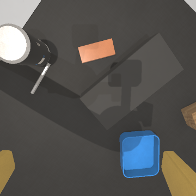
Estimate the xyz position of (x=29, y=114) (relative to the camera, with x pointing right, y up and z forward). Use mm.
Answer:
(-159, -39, 385)

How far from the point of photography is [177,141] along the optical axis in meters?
0.416

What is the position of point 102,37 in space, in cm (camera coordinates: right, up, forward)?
(1.0, 13.0, 36.9)

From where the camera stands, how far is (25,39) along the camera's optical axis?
0.235m

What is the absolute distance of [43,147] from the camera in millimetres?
399

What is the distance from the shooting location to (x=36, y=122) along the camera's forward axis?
38.9 centimetres

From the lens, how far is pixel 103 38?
0.369m

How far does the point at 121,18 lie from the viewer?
1.198ft

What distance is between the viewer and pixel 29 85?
375 mm

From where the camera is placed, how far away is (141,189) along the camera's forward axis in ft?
1.416

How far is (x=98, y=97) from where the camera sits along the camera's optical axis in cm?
31.1
